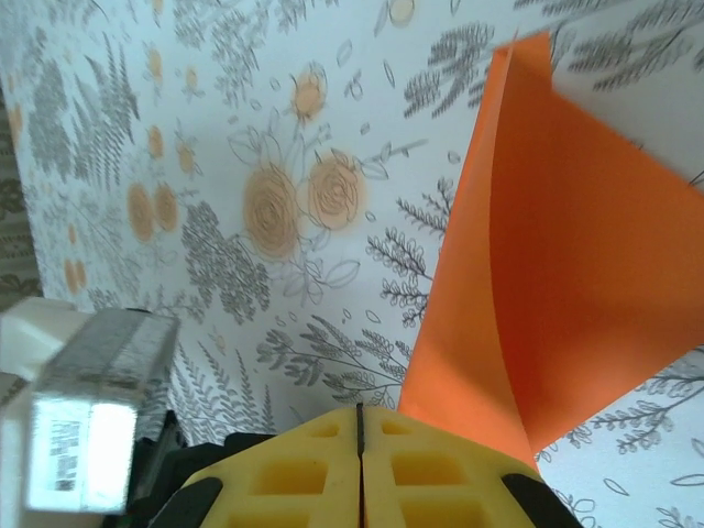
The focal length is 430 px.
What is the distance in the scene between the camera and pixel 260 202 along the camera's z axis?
0.20 metres

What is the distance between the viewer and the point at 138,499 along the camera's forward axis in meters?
0.14

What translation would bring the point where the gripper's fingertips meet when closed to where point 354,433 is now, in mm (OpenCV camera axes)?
(-1, -5, -17)

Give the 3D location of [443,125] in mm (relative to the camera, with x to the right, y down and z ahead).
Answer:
(26, -41, 127)

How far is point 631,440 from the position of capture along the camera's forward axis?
106 mm

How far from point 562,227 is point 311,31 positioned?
11.4 centimetres

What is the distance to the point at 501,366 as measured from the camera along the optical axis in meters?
0.12

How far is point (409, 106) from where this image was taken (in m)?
0.13

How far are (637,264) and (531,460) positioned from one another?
6.0 cm

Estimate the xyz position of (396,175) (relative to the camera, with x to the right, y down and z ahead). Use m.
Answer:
(0.014, -0.029, 0.141)

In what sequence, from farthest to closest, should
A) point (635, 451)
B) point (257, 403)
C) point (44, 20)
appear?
point (44, 20) > point (257, 403) > point (635, 451)

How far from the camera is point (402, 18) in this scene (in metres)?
0.13

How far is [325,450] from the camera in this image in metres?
0.07

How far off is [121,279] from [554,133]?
33.4 centimetres

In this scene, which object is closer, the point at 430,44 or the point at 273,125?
the point at 430,44

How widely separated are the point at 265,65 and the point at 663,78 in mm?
141

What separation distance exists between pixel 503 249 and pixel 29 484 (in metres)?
0.14

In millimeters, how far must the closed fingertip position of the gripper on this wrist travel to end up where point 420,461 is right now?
25

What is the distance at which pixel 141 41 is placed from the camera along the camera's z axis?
9.80 inches

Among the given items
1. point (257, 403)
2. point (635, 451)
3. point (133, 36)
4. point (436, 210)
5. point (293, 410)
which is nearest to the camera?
point (635, 451)

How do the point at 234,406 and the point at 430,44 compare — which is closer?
the point at 430,44

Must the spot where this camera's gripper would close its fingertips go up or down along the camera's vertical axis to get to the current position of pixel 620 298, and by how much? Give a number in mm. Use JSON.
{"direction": "up", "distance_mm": 28}

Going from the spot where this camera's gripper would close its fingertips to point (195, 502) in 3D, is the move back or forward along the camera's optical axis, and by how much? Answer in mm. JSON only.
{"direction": "back", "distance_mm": 36}

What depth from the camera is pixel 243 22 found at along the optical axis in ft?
0.60

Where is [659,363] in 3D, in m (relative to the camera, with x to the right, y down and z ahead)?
(0.070, 0.023, 0.098)

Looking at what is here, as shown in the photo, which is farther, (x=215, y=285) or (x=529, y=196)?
(x=215, y=285)

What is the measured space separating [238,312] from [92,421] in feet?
0.40
